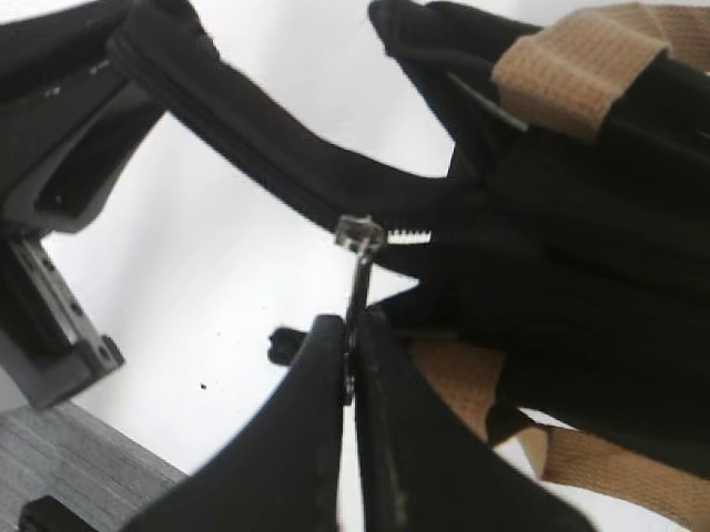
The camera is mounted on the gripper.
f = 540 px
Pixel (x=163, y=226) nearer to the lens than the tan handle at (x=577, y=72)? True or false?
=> False.
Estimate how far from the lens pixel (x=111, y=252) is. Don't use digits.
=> Four hundred seven millimetres.
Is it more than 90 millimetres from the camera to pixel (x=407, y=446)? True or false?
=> False.
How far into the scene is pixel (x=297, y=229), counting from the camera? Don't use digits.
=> Three hundred forty-two millimetres.
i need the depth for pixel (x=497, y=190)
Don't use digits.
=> One hundred thirty millimetres.
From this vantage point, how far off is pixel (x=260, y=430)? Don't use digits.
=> Seventy-six millimetres.
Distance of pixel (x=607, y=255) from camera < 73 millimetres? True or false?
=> False.
